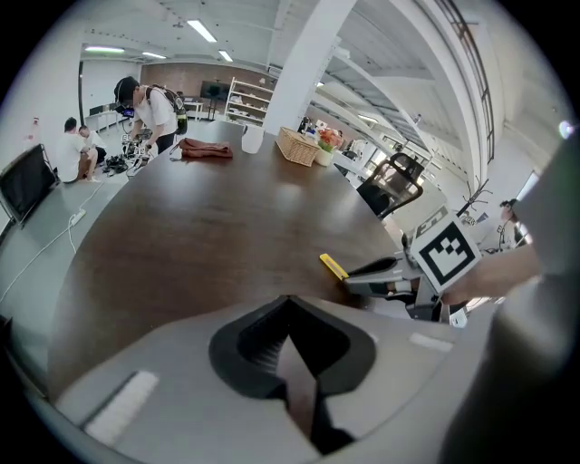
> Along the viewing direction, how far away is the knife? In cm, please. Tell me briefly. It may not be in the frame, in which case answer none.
23.7 centimetres, roughly.
